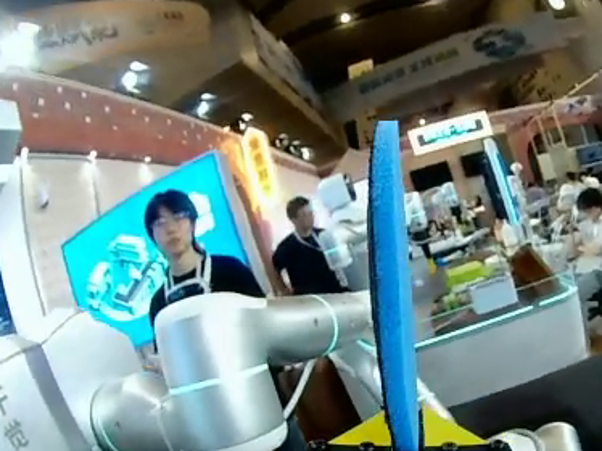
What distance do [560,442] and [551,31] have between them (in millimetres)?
6875

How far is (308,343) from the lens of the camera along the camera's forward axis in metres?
0.44

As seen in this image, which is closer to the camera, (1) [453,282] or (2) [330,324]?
(2) [330,324]

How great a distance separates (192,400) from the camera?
0.31 m

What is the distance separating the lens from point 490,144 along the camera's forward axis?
253.7 centimetres

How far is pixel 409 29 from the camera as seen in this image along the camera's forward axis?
5.68 meters

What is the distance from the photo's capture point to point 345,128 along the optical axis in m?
6.96

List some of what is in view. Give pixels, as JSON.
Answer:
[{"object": "insole", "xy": [391, 292]}]

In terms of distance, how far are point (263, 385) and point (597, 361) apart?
90.1 centimetres

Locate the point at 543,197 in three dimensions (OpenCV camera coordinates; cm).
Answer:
(430.4, -68.9, 503.0)

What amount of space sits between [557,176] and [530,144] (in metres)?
0.83

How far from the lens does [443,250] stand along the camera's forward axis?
10.417 feet

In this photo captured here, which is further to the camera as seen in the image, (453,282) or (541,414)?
(453,282)

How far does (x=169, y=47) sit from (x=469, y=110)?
549.4 cm

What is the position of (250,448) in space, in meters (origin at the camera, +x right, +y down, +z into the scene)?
(-0.070, 0.225, 0.302)

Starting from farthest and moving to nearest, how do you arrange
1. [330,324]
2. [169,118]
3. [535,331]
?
[169,118] → [535,331] → [330,324]

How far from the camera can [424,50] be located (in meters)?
5.87

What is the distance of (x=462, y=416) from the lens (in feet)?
2.37
